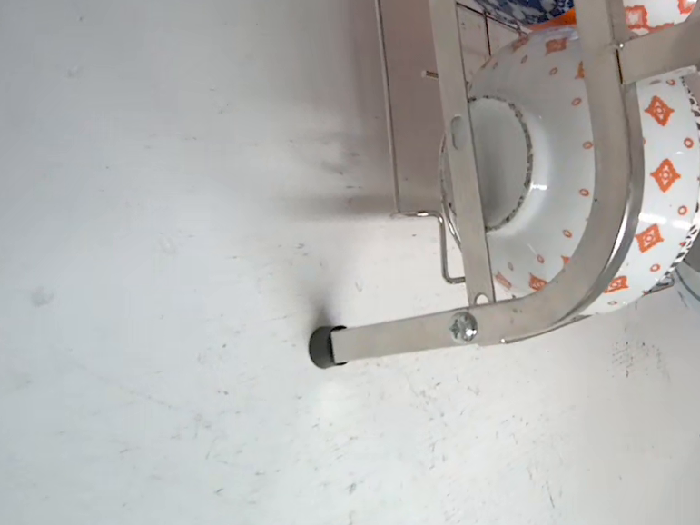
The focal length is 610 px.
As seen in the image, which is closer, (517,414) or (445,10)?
(445,10)

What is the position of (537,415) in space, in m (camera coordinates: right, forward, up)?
(0.118, 0.381, -0.091)

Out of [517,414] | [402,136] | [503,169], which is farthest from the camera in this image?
[517,414]

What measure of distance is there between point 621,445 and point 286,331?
0.32 metres

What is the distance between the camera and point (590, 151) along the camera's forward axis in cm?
19.3

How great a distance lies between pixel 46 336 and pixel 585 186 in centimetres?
16.5

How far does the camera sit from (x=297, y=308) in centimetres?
27.1

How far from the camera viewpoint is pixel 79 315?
0.22 metres

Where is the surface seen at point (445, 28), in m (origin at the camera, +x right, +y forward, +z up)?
(0.035, 0.225, 0.082)

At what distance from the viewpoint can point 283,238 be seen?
27.0 cm

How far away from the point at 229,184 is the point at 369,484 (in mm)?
132

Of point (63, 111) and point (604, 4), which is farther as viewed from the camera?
point (63, 111)

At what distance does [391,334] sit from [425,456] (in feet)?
0.32

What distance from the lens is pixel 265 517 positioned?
0.832ft

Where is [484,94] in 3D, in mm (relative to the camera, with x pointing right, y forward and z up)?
(50, 223, 59)

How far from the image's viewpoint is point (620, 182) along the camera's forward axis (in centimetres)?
16.3

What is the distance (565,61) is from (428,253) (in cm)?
14.2

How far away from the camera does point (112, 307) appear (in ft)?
0.74

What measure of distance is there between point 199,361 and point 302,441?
5.3cm

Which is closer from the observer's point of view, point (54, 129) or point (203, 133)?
point (54, 129)

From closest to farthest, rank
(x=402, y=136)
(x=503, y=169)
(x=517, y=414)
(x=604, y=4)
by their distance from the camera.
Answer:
(x=604, y=4), (x=503, y=169), (x=402, y=136), (x=517, y=414)

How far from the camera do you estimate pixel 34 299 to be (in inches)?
8.40

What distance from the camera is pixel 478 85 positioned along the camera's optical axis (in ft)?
0.75
